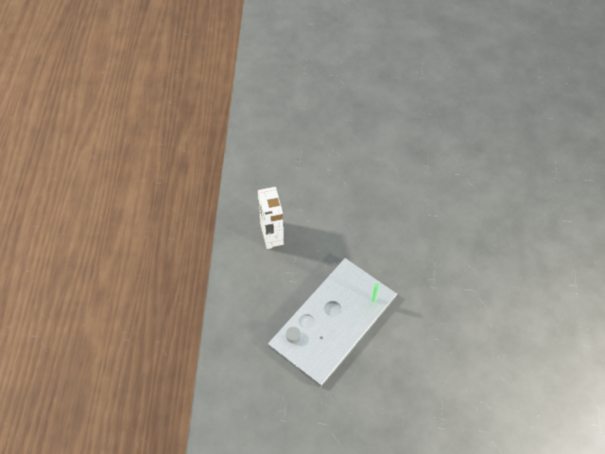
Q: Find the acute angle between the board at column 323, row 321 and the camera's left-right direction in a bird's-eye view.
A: 51°
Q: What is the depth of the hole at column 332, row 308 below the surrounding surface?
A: 0.9 centimeters
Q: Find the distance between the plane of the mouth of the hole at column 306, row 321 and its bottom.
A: 0.4 centimeters
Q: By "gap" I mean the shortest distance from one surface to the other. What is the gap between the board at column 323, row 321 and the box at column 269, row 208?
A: 9.3 centimeters
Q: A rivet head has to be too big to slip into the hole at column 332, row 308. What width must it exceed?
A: 2.7 centimeters
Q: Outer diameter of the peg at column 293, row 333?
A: 2.1 centimeters
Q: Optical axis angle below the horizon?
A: 58°
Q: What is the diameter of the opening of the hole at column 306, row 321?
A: 2.3 centimeters
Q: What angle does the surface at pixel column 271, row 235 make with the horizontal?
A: 90°
